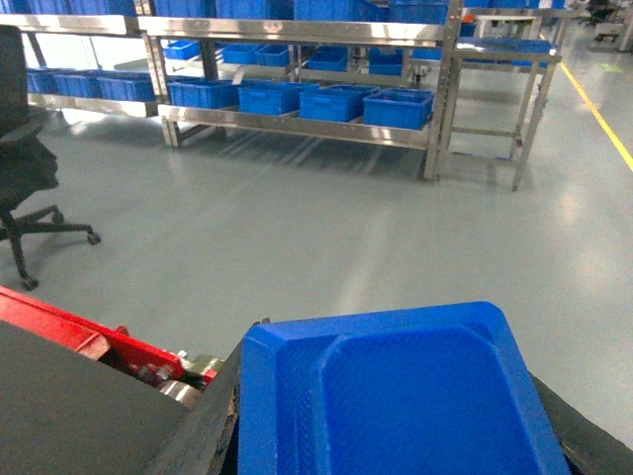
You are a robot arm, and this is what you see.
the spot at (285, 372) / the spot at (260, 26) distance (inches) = 101.8
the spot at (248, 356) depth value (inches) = 2.7
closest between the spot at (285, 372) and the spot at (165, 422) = spot at (285, 372)
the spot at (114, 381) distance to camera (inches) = 14.9
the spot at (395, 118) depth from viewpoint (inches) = 92.6
